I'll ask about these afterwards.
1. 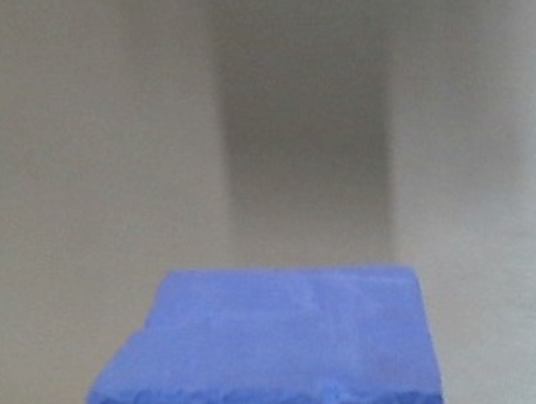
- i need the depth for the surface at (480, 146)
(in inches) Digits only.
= 10.2
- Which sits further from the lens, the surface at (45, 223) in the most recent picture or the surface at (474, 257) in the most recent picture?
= surface at (45, 223) in the most recent picture
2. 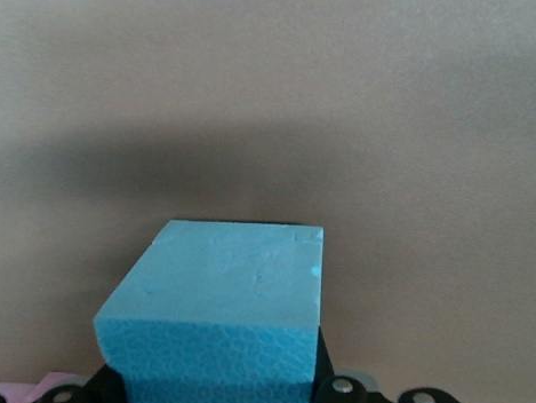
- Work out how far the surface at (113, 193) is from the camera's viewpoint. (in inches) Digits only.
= 7.4
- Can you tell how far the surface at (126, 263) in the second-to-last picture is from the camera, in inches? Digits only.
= 12.0
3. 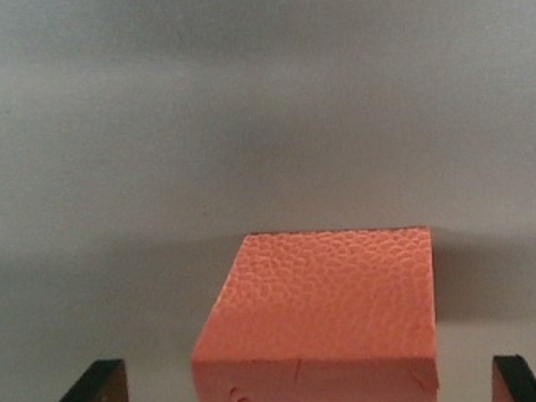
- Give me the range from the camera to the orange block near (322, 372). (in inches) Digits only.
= 5.8
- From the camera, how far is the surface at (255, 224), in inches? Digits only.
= 8.0
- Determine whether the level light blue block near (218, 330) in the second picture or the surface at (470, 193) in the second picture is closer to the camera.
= level light blue block near (218, 330) in the second picture
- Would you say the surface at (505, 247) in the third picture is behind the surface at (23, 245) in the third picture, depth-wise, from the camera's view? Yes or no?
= No
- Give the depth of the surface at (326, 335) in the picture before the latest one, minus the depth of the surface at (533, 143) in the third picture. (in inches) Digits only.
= 1.1
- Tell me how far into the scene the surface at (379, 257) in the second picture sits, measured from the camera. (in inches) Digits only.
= 7.2
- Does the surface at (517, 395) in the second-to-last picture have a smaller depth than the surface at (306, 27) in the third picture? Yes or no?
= No
